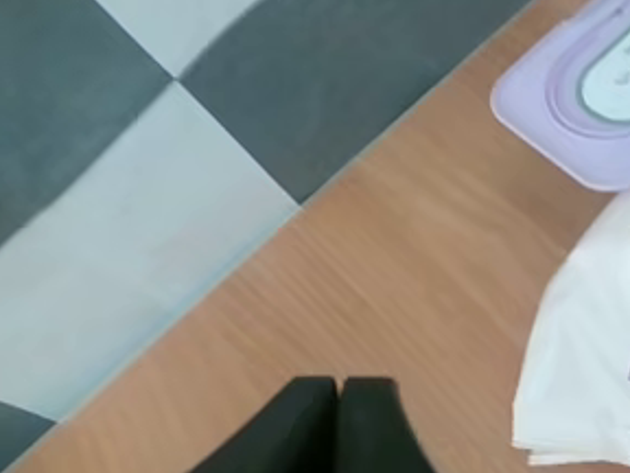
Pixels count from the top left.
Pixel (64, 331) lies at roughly 388 millimeters from the camera.
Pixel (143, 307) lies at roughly 398 millimeters from the camera.
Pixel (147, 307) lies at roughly 400 millimeters from the camera.
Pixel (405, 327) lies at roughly 343 millimeters from the camera.
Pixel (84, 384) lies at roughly 410 millimeters from the camera.
